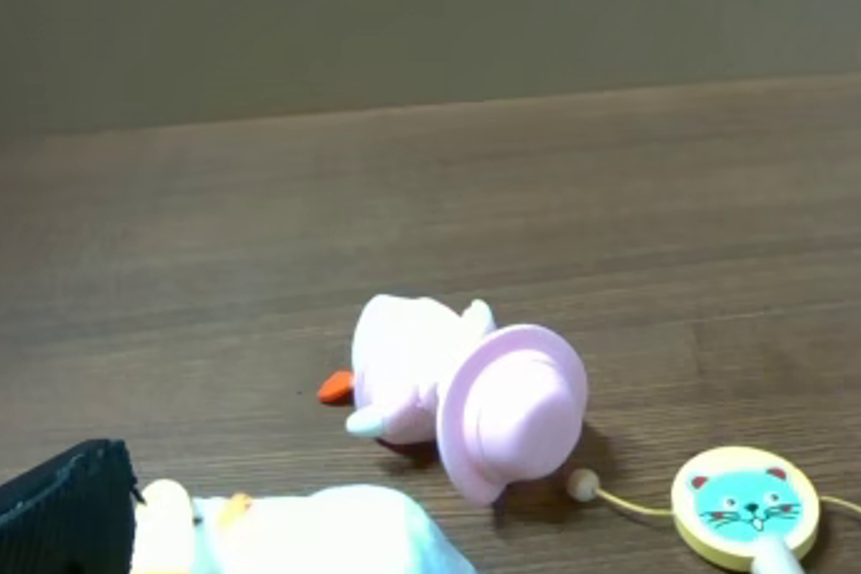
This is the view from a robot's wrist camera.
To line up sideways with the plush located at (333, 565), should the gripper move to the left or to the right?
left
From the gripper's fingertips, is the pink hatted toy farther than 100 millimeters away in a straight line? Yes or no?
yes
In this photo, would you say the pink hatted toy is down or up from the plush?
up
